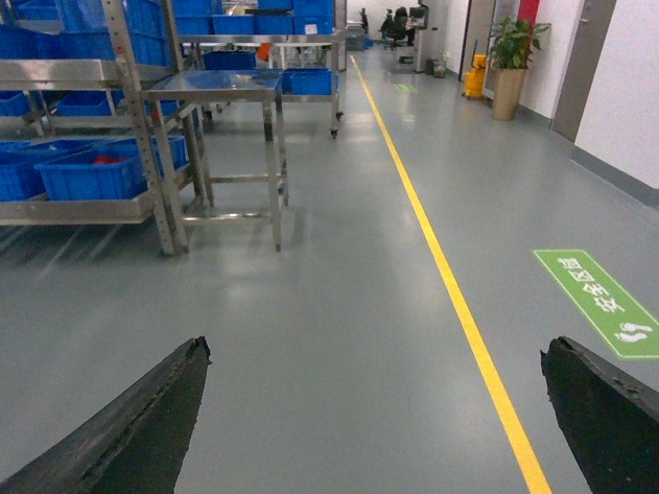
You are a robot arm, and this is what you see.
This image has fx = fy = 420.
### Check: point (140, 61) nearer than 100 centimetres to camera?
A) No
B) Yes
A) No

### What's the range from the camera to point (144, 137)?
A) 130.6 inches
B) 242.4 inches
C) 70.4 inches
C) 70.4 inches

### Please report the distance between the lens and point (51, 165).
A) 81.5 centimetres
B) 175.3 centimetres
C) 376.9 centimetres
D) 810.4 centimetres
B) 175.3 centimetres

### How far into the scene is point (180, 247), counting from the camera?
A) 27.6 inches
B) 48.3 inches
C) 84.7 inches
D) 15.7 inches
C) 84.7 inches

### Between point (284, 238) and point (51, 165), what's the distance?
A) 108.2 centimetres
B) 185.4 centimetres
A) 108.2 centimetres

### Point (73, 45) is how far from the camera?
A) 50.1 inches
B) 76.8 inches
B) 76.8 inches

